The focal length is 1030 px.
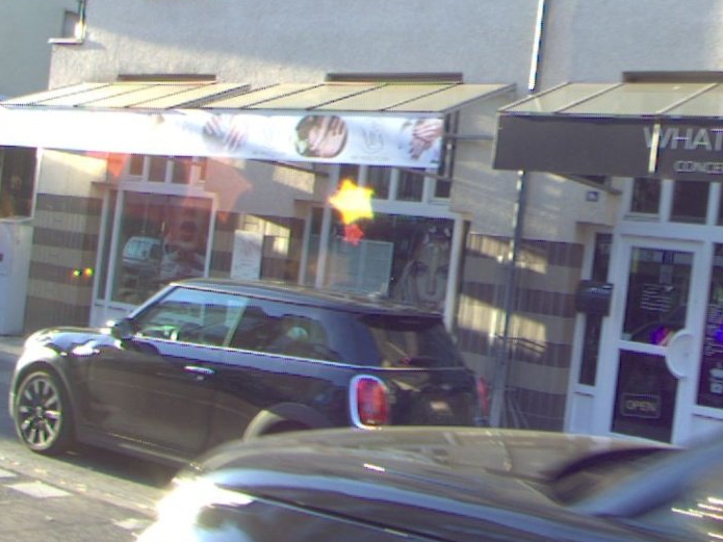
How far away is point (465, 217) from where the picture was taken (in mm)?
11578

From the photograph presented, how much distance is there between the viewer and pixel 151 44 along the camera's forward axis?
14.9 m

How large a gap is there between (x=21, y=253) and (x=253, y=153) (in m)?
5.48

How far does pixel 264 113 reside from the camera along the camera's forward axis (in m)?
11.5

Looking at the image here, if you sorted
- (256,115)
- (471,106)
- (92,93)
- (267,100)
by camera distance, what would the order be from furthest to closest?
1. (92,93)
2. (267,100)
3. (256,115)
4. (471,106)

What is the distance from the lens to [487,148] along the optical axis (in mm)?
11117

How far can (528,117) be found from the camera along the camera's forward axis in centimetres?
1104

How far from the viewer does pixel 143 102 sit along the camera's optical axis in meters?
15.2

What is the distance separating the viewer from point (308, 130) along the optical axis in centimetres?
1103

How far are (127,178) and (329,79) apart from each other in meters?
4.14

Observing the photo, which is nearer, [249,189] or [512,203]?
[512,203]

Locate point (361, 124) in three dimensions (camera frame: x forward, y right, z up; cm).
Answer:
(1056, 3, 143)

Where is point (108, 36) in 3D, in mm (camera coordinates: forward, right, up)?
(15512, -3561, 3246)

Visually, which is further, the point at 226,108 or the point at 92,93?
the point at 92,93

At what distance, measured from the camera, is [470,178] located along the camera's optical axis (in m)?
11.3

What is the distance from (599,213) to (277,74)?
16.3 feet

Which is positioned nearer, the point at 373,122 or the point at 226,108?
the point at 373,122

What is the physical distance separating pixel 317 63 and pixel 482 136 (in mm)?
2672

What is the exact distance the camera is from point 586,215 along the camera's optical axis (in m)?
10.3

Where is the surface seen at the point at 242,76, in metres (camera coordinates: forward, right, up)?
(13.72, -1.48, 2.43)

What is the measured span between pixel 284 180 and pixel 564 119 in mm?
4892

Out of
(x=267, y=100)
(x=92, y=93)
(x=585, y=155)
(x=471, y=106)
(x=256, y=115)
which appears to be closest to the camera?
(x=585, y=155)

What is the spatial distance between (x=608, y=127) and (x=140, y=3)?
8.55m
